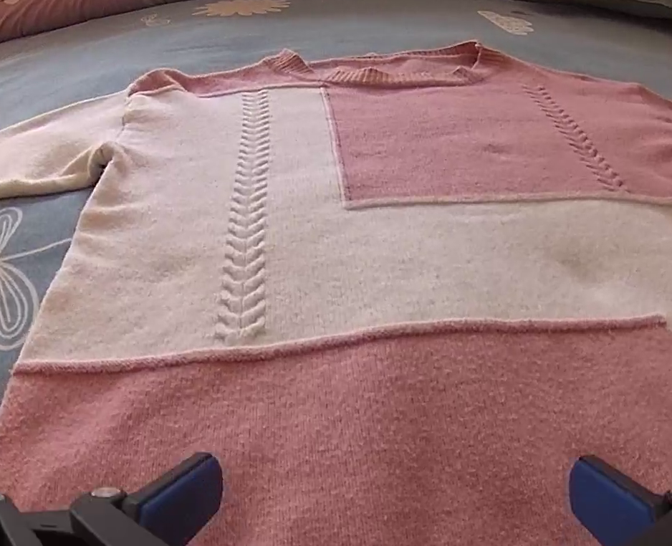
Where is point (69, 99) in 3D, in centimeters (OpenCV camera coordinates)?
(-26.9, -17.7, 46.8)

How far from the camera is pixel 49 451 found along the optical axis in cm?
17.5

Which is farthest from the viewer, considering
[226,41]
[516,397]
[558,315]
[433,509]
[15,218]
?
[226,41]

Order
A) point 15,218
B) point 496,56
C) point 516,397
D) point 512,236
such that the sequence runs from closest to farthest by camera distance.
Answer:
point 516,397, point 512,236, point 15,218, point 496,56

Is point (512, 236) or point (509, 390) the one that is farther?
point (512, 236)

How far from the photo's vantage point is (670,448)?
16.8cm

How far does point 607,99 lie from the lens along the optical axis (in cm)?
44.4

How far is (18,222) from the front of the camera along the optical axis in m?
0.30

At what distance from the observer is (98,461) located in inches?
6.75

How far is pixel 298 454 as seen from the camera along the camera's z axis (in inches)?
6.95

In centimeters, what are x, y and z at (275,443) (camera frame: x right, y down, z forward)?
(-2.2, 5.9, 18.2)

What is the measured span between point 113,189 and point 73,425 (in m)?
0.16

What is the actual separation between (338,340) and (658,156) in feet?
0.99

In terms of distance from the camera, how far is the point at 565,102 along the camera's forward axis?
42.9 cm

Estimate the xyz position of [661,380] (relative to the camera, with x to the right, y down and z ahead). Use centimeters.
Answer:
(13.8, 4.3, 19.3)

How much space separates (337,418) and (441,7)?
744mm

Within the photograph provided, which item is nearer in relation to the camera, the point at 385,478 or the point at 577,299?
the point at 385,478

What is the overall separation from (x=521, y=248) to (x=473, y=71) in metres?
0.27

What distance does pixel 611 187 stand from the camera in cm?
31.1

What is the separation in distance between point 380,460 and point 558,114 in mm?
346

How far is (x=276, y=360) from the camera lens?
8.28 inches

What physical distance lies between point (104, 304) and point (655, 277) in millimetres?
278
